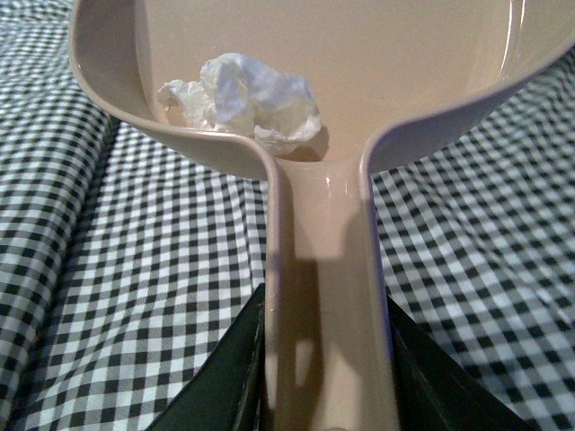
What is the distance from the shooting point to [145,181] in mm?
490

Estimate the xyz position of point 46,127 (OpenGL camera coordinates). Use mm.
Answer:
(-327, 126, -482)

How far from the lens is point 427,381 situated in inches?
2.73

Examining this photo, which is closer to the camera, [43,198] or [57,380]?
[57,380]

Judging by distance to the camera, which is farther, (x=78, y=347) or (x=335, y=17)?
(x=78, y=347)

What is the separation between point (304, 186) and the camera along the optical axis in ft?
0.364

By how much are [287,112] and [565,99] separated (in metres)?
0.528

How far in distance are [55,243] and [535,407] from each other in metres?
0.457

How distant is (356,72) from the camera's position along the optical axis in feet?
0.572

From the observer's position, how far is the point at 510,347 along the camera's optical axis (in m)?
0.285

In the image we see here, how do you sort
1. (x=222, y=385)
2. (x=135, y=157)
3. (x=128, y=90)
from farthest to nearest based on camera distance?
(x=135, y=157)
(x=128, y=90)
(x=222, y=385)

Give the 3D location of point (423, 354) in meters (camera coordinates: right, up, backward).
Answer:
(0.029, -0.029, -0.076)

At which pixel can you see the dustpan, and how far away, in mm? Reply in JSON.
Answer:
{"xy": [323, 81], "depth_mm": 174}

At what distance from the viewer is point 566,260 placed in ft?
1.094

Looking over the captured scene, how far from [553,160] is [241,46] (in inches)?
16.24

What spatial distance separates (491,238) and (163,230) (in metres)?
0.359

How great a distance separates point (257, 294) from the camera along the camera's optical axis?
0.308ft

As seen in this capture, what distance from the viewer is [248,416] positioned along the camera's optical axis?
68 mm
